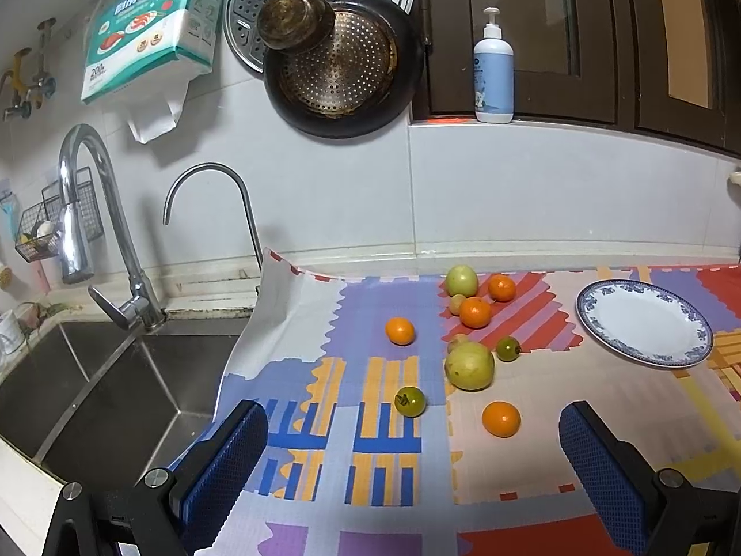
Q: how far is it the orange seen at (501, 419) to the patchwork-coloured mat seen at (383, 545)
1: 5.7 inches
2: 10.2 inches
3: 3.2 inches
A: 1
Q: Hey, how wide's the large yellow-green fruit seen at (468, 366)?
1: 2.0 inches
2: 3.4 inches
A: 1
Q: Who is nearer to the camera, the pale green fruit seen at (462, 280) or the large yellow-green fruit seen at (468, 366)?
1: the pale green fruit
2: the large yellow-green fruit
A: 2
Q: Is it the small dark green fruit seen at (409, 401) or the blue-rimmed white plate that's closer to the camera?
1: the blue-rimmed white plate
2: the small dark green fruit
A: 2
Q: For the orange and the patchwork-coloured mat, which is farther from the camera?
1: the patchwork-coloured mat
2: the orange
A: 2
